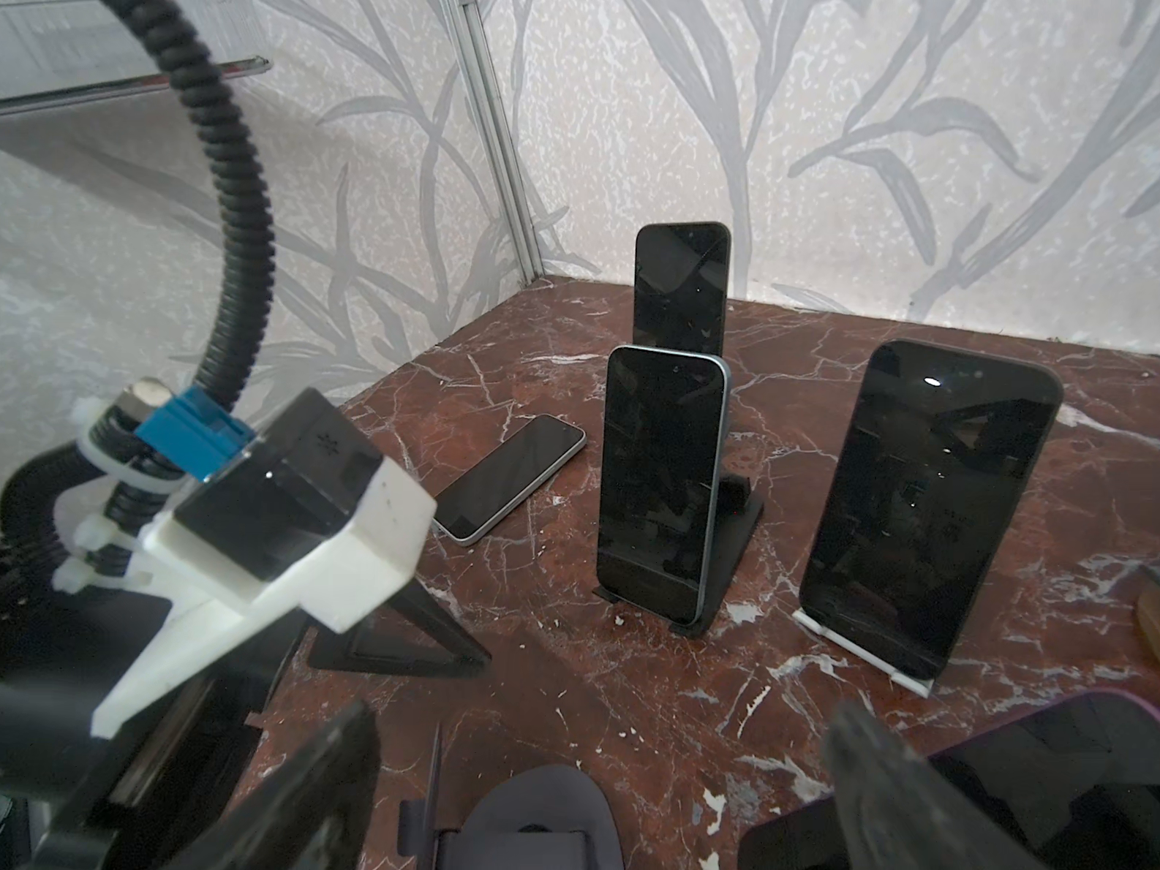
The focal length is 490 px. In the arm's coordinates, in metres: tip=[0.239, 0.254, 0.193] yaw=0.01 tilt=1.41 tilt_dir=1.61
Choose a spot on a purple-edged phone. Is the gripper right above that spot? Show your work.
Purple-edged phone: pixel (1052, 784)
Going straight down, the gripper lands: below the image
Error right in the image ≈ 0.102 m
Error up in the image ≈ 0.003 m
Image right, in the arm's axes = (cos(yaw), sin(yaw)) = (cos(0.01), sin(0.01)) = (1.000, 0.010)
Image up, in the arm's axes = (-sin(yaw), cos(yaw)) = (-0.010, 1.000)
Move = error right × image right + error up × image up = 0.102 × (1.000, 0.010) + 0.003 × (-0.010, 1.000) = (0.102, 0.004) m
New position = tip + move = (0.239, 0.254) + (0.102, 0.004) = (0.341, 0.258) m
Distance to move = √(0.102² + 0.004²) = 0.102 m
Lined up (within 0.02 m)? 0.102 ≥ 0.02, so no
